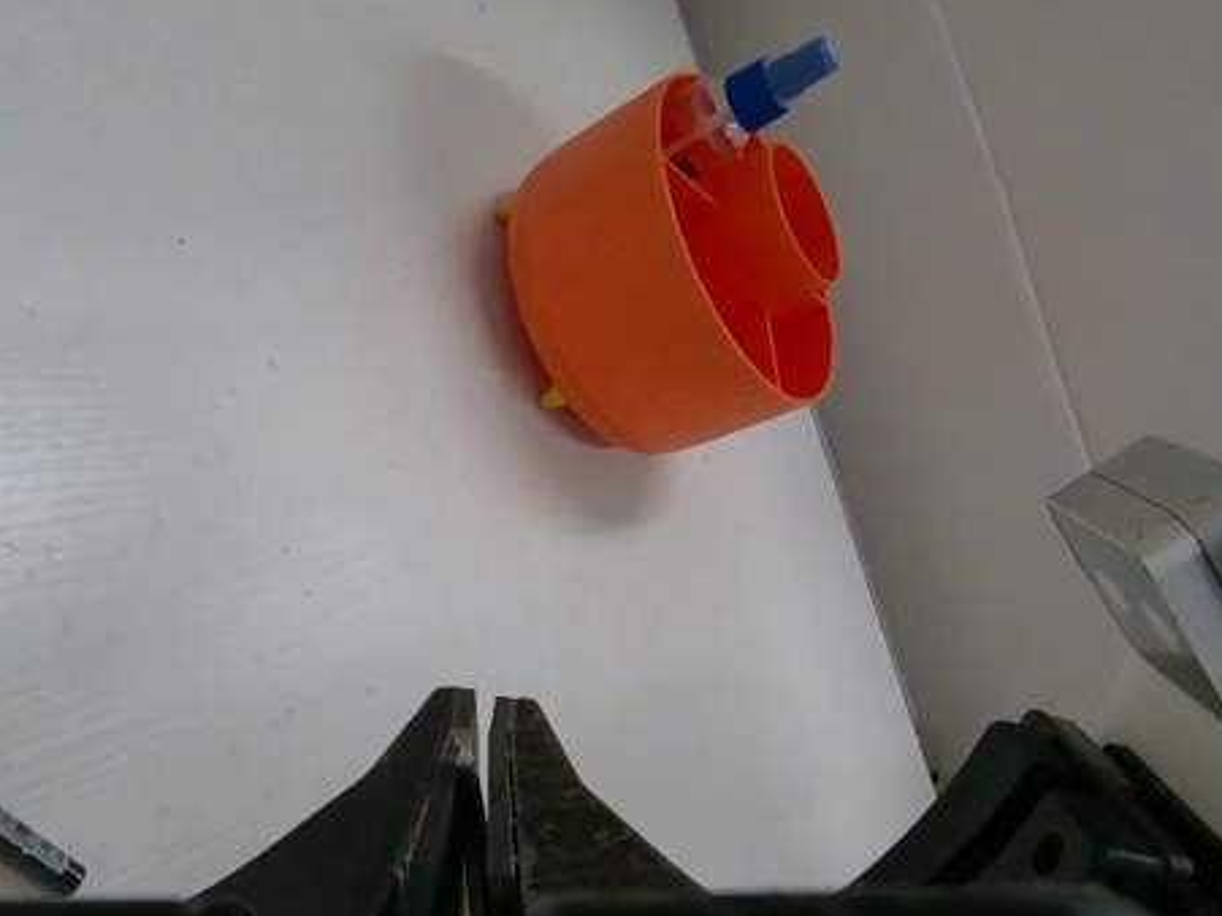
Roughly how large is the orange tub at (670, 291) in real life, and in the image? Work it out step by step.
Real size ≈ 13.5 cm
Edge pixels: (606, 116), (748, 424)
Apparent size = √((748 - 606)² + (424 - 116)²) = 339 px
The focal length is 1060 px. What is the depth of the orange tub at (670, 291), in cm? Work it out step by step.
Distance = focal length · real size / apparent size = 1060 · 13.5 / 339 = 42.2 cm
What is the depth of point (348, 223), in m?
0.394
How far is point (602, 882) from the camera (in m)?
0.082
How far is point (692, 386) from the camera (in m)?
0.425
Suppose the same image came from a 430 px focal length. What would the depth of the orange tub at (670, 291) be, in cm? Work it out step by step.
Distance = focal length · real size / apparent size = 430 · 13.5 / 339 = 17.1 cm
